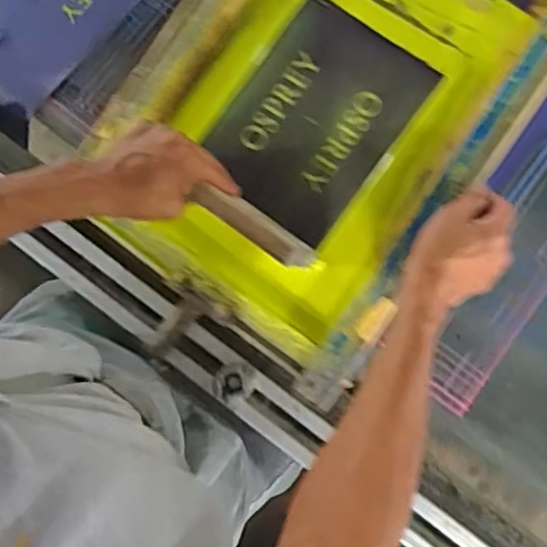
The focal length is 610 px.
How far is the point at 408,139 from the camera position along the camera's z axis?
0.64m

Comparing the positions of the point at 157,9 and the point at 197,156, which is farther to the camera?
the point at 157,9

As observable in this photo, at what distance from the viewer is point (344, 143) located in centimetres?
65.9

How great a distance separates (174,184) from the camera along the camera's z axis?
57.0 centimetres

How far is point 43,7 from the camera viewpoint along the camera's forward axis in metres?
0.74

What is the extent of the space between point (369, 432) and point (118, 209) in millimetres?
286

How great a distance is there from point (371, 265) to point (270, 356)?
0.460 ft

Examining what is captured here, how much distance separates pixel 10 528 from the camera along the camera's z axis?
267mm

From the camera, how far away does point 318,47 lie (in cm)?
66.6

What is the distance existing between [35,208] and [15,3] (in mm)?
348

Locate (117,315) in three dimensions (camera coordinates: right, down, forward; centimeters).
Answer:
(-16.1, 4.1, 71.7)

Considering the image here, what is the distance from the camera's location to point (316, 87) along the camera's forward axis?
0.67m

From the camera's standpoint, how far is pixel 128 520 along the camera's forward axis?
0.32 metres

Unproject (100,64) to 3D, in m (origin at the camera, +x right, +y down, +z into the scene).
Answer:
(-0.194, -0.245, 0.739)

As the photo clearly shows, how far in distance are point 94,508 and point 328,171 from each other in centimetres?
44.3

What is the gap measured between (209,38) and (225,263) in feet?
0.82

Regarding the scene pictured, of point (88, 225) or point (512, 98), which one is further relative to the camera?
point (88, 225)

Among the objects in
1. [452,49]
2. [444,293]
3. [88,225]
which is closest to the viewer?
[444,293]

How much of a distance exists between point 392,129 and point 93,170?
1.008ft

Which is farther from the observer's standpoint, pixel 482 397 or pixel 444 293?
pixel 482 397

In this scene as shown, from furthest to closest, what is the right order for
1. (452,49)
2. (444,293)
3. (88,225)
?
1. (88,225)
2. (452,49)
3. (444,293)

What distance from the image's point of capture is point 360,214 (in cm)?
65.1

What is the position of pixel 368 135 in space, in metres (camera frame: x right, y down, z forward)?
(0.107, -0.155, 0.661)
